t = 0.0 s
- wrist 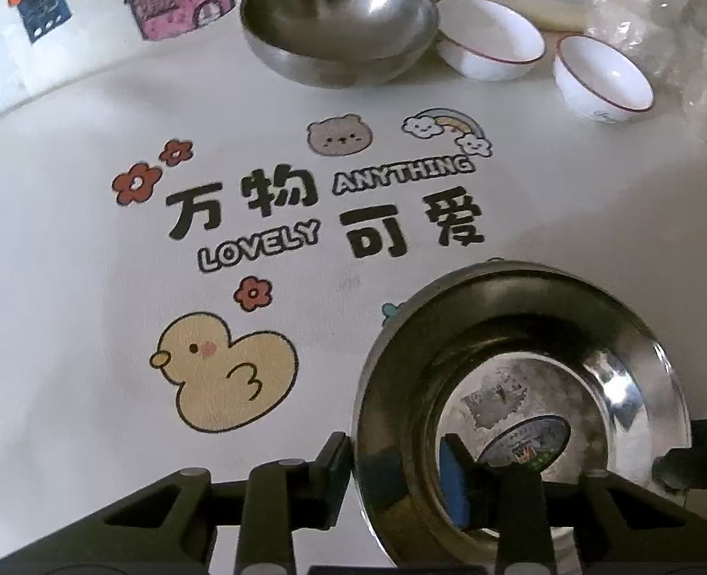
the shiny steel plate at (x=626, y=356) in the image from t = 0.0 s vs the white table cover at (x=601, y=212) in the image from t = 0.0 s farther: The white table cover
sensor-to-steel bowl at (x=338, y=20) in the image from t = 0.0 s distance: 273 mm
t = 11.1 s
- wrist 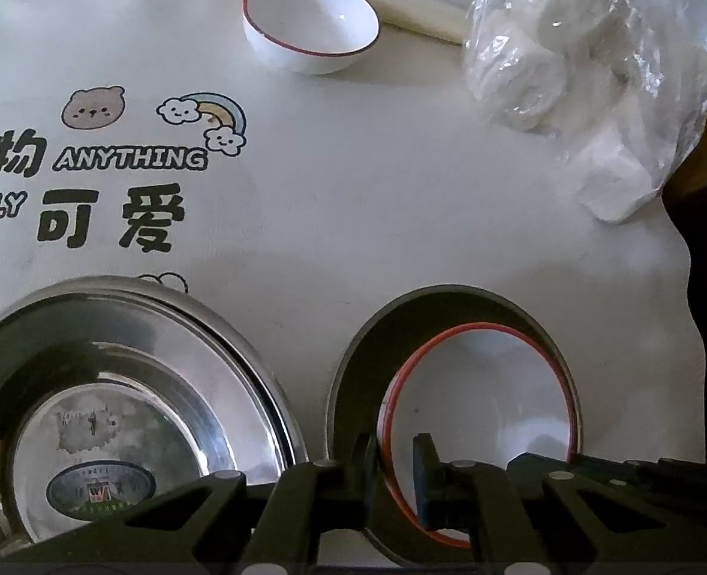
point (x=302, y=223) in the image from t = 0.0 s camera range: 245 mm
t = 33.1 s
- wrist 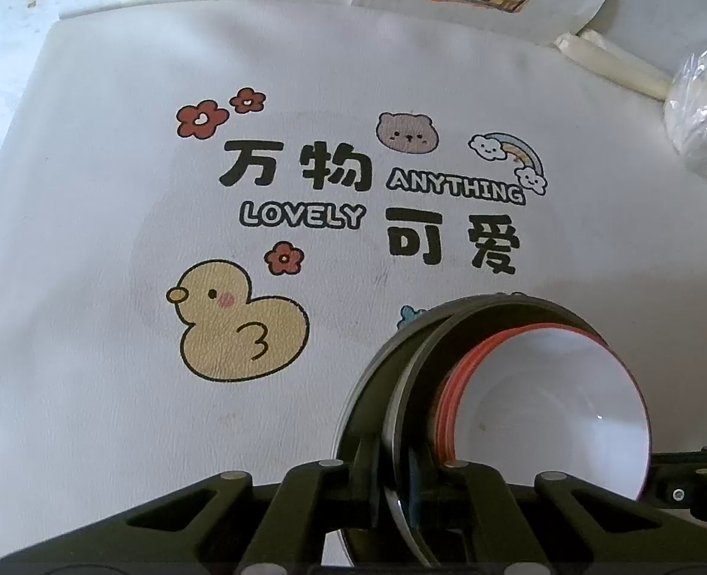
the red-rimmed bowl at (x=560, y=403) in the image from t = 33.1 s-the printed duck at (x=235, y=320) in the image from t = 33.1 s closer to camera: The red-rimmed bowl
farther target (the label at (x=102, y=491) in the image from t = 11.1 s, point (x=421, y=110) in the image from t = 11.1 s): Point (x=421, y=110) in the image from t = 11.1 s
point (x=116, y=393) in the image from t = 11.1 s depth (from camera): 173 mm
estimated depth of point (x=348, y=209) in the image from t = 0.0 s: 250 mm
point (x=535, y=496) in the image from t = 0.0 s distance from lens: 79 mm
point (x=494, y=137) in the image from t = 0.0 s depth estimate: 283 mm
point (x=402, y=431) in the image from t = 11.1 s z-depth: 168 mm
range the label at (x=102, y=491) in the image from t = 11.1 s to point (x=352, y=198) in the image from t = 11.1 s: 200 mm
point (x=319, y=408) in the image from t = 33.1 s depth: 211 mm
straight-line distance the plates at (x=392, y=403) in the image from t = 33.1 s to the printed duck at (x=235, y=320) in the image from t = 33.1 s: 104 mm
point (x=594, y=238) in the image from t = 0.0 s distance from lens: 260 mm
